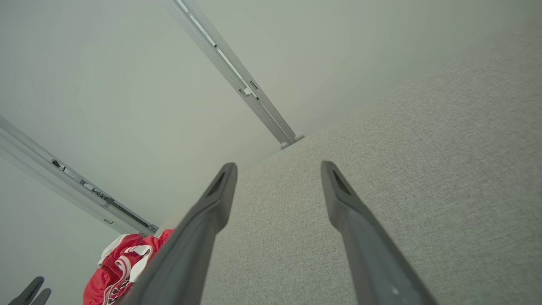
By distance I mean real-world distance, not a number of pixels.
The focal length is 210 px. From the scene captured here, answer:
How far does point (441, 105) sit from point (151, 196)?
1231 millimetres

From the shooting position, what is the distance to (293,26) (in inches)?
23.84

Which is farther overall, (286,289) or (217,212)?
(286,289)

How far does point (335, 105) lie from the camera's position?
722 millimetres

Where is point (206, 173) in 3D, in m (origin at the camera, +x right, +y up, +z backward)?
(-0.301, -0.101, -0.967)

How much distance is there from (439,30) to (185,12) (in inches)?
28.70

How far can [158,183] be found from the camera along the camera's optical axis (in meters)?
1.035

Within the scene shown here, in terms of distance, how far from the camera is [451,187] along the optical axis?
195 mm

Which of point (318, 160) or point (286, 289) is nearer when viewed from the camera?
point (286, 289)

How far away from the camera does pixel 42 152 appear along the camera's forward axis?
95.1 centimetres

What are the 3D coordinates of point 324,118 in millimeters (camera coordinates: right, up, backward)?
(194, 120, -754)

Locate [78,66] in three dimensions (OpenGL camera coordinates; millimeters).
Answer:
(-709, 314, -736)

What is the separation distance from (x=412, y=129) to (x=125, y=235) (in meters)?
0.631

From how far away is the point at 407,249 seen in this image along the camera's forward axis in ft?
0.602

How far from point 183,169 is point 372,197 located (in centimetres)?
89.6

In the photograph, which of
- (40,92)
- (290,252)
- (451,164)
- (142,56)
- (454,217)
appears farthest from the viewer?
(40,92)

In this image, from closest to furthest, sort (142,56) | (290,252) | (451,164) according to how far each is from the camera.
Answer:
1. (451,164)
2. (290,252)
3. (142,56)

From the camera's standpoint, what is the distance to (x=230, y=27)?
627 mm

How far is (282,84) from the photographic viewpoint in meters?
0.705

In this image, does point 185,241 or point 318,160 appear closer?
point 185,241

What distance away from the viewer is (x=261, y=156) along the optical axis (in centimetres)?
88.0

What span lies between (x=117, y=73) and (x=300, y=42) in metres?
0.658

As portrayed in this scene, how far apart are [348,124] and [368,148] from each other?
10.2 centimetres
